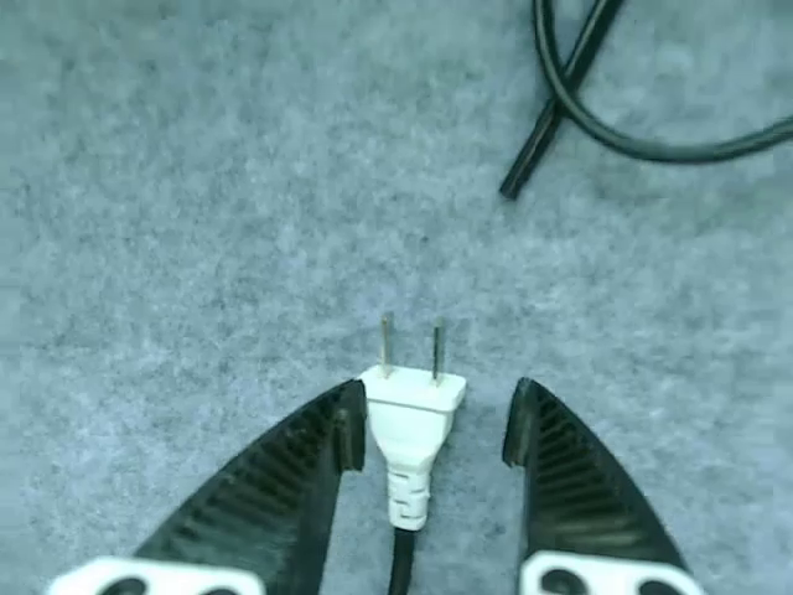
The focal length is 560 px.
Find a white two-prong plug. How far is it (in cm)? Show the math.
Pixel: (411, 402)
Edge pixels: (368, 409), (447, 433)
Apparent span = √((447 − 368)² + (433 − 409)²) = 83 px
Real span ≈ 1.9 cm
Distance = focal length × real span / apparent span = 560 × 1.9 / 83 = 12.8 cm
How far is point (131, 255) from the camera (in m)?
0.158
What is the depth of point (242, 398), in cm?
15.4
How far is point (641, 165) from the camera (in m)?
0.114
